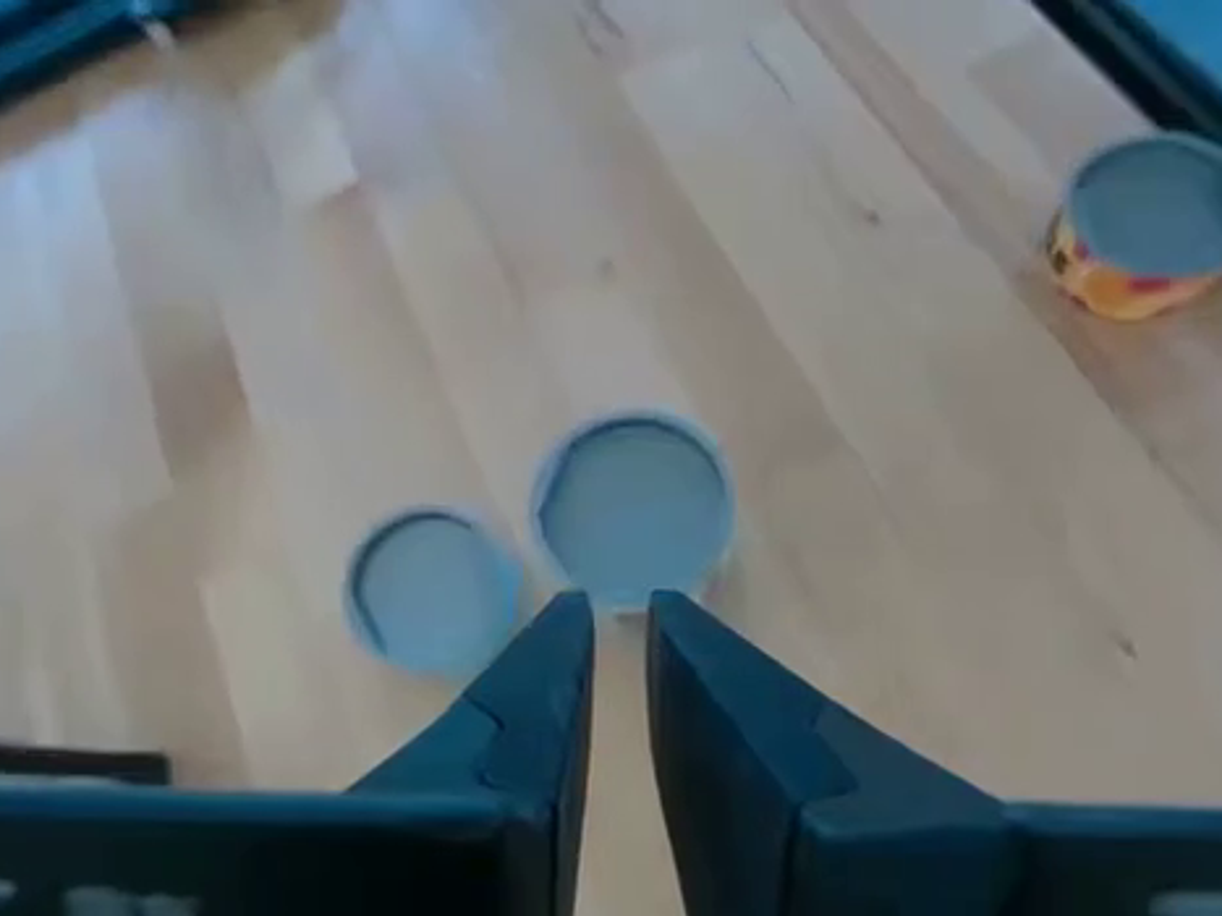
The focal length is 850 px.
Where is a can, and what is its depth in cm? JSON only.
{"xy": [1152, 226], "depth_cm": 32.1}
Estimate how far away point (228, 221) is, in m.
0.47
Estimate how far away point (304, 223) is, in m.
0.45
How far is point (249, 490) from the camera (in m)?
0.40
